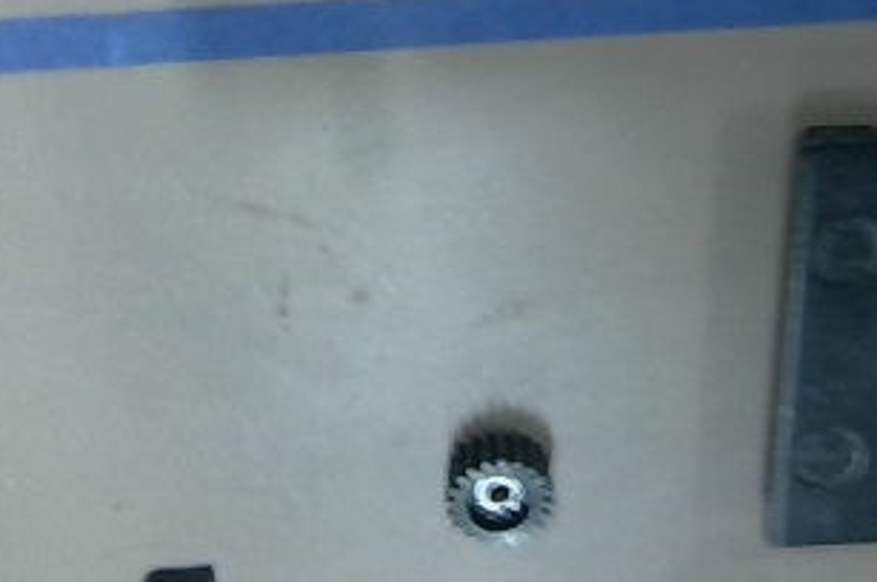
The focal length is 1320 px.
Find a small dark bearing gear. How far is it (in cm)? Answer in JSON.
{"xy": [501, 494], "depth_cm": 27.6}
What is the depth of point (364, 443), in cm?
27.5
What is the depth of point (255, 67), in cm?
24.4
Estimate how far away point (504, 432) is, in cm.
27.5
